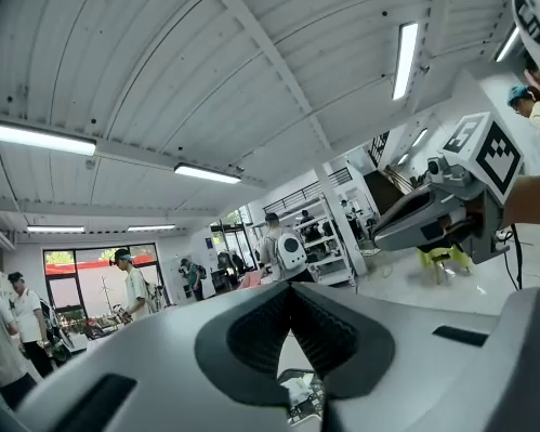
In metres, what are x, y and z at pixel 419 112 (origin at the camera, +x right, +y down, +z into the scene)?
(3.250, -2.265, 2.281)

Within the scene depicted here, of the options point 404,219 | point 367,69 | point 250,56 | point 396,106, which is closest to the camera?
point 404,219

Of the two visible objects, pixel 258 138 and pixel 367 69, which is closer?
pixel 367 69

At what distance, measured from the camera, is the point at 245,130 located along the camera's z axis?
7.074ft

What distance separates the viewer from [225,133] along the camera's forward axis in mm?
2094

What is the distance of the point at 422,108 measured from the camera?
89.50 inches

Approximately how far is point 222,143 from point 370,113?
275.0cm

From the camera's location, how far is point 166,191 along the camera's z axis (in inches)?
117.75

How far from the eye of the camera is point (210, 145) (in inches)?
87.90

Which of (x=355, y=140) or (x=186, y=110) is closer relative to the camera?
(x=186, y=110)

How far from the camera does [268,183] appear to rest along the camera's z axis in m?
4.10

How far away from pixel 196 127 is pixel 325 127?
6.945 ft

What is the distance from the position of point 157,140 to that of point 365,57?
2.77 metres

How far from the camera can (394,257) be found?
9.367ft

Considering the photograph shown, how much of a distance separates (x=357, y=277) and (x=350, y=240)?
0.78 meters

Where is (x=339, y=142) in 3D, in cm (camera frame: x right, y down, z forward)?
(150.4, -162.0, 315.5)

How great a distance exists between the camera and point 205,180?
3130mm

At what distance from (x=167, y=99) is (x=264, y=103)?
43.74 inches

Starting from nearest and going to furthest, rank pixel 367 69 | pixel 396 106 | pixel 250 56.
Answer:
pixel 250 56 < pixel 367 69 < pixel 396 106

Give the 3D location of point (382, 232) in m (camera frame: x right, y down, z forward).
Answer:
(0.133, 0.022, 0.167)

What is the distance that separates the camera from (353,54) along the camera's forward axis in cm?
118.8

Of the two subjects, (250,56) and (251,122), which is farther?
(251,122)

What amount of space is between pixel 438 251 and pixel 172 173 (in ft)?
12.72
